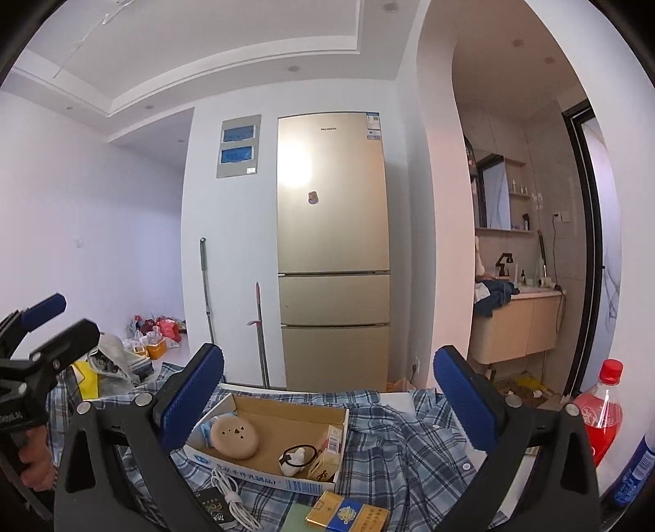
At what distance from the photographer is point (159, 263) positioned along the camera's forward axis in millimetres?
2912

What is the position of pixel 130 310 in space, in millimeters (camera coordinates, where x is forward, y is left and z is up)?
(2368, 2391, -454)

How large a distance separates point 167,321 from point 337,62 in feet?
10.571

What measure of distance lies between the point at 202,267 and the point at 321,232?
1.069 metres

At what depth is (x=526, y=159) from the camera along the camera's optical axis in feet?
4.849

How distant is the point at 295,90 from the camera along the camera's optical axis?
1.600 m

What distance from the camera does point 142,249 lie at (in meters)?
2.593

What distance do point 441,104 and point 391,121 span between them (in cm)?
53.2

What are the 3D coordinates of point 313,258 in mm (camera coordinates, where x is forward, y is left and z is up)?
(1159, 58, 68)

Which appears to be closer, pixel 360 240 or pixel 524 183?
pixel 360 240

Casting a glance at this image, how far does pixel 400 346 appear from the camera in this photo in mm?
1704

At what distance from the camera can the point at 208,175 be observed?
5.503 feet

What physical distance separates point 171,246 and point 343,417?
361.2 cm

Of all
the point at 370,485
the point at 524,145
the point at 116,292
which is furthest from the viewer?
the point at 116,292

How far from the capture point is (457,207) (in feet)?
3.831

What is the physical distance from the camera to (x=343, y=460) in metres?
0.317

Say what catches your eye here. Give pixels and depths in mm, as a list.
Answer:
- plaid shirt (409, 454): 300 mm

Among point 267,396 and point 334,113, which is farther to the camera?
point 334,113
